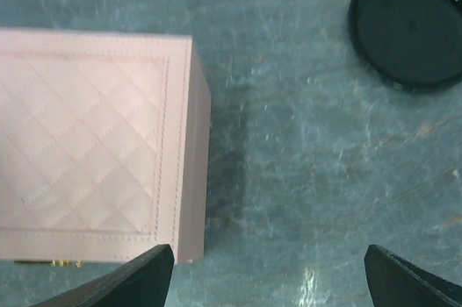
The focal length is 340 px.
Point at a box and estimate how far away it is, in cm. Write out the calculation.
Pixel: (89, 142)
Endpoints: (101, 34), (101, 261)
Apparent size = 261 - 34 = 227 px
Real size ≈ 17.1 cm
Distance = focal length × real size / apparent size = 340 × 17.1 / 227 = 25.6 cm
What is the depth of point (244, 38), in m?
0.37
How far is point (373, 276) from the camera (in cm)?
14.0
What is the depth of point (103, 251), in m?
0.24
